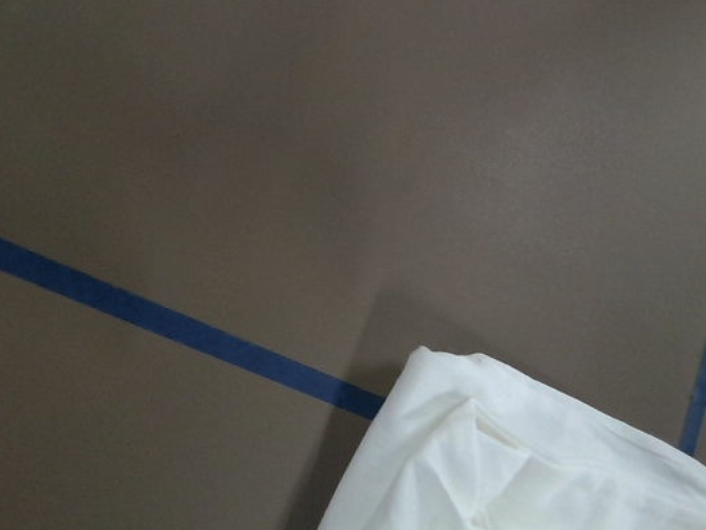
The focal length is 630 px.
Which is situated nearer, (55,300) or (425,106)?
(55,300)

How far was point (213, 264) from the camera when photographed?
0.23 metres

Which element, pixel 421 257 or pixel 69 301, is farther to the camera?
pixel 421 257

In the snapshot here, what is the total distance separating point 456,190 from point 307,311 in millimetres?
82

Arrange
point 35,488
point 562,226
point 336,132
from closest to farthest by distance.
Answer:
point 35,488 → point 336,132 → point 562,226

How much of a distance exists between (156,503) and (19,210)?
0.369 ft

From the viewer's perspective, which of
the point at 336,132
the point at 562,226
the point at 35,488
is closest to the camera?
the point at 35,488

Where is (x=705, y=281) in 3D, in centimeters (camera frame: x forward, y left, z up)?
(29.5, -17.0, -0.8)

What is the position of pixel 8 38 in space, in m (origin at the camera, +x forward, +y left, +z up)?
(0.223, 0.121, 0.080)

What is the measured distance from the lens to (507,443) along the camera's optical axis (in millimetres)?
244

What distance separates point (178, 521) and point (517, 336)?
0.15 m

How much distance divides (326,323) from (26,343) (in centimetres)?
10.4

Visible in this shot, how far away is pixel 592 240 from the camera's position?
0.28 metres

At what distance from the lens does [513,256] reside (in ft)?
0.88

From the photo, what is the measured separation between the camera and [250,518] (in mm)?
232

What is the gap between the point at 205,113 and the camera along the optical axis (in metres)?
0.24

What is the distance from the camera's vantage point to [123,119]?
23.1cm

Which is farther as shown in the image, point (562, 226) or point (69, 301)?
point (562, 226)

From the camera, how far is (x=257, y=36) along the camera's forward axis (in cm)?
24.6

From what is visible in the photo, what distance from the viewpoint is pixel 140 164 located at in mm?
231

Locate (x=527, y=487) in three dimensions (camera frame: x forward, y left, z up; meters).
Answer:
(0.249, -0.070, -0.089)

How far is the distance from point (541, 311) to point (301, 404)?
0.11 m

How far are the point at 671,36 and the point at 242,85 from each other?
0.700ft
